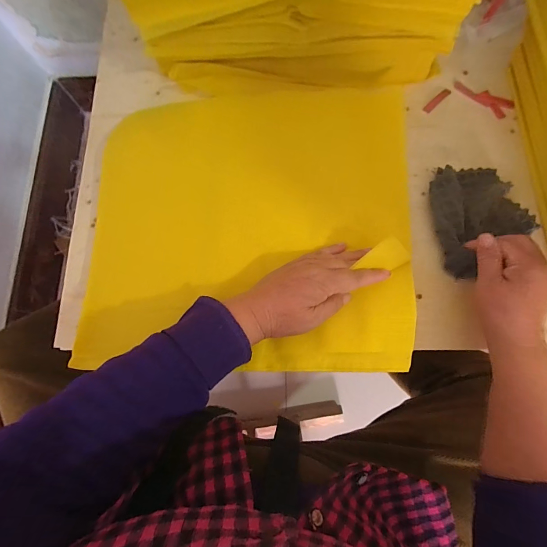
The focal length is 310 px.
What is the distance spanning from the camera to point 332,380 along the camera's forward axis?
0.719 metres

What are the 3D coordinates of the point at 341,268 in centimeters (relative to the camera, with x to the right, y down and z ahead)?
(6.8, -0.5, 30.2)

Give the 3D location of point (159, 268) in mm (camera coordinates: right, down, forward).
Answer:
(-125, -5, 348)

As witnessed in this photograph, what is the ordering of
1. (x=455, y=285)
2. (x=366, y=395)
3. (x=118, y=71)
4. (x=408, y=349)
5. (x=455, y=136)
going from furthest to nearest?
1. (x=366, y=395)
2. (x=118, y=71)
3. (x=455, y=136)
4. (x=455, y=285)
5. (x=408, y=349)

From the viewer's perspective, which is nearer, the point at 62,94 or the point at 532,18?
the point at 532,18

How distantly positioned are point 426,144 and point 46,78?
0.980 meters

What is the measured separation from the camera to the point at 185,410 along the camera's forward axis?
260 millimetres

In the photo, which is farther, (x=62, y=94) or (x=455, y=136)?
(x=62, y=94)

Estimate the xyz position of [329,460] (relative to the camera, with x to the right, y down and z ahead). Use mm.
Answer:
(67, 222, 352)

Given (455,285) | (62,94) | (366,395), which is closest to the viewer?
(455,285)

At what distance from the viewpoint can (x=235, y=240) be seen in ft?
1.165

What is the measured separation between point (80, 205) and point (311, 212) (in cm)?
30.3

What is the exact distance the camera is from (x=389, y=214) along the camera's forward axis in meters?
0.344

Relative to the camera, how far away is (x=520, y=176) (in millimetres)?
370

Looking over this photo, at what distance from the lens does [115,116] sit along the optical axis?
1.487ft

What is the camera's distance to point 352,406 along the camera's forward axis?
0.675 meters

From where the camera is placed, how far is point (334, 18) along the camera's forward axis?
1.158 ft

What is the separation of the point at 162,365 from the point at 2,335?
30.0 cm

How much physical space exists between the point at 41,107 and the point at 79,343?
0.815 metres

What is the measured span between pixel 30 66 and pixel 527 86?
1061 millimetres

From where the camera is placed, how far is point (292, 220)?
36.3 cm

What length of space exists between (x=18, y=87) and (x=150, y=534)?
1.015m

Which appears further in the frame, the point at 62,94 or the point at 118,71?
the point at 62,94
